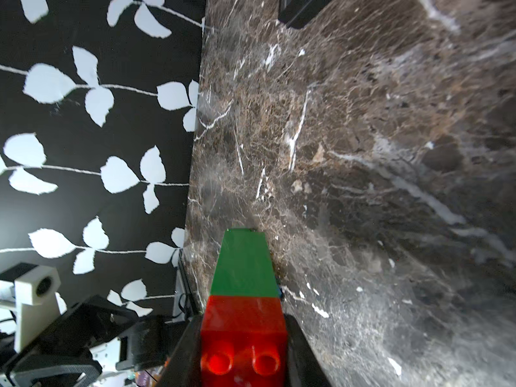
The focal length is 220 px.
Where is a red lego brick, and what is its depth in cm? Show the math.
Pixel: (243, 325)
Edge pixels: (201, 341), (286, 342)
Size in the image = √((286 - 201)² + (342 - 341)²) = 85 px
Physical size ≈ 2.9 cm
Distance from the camera = focal length · physical size / size in the image = 220 · 2.9 / 85 = 7.5 cm
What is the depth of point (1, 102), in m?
0.488
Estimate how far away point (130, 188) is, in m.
0.621
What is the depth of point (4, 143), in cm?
50.2
